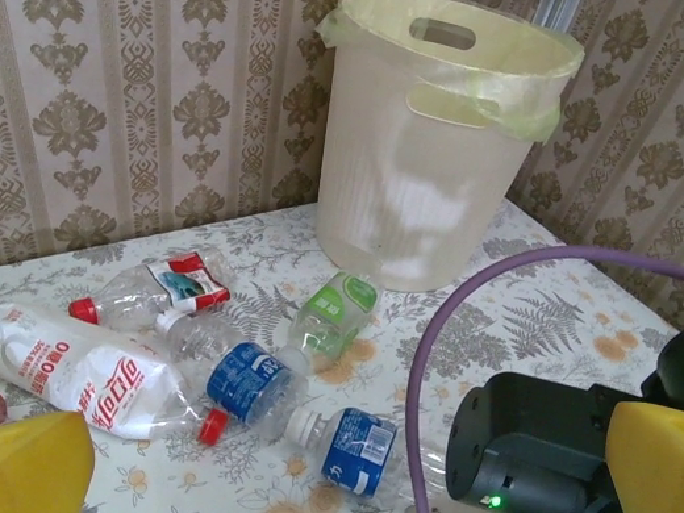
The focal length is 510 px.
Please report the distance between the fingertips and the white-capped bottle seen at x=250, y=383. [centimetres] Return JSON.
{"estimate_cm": 36.9}
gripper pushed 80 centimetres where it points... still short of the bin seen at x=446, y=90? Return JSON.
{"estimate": false}
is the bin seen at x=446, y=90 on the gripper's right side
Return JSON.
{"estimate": true}
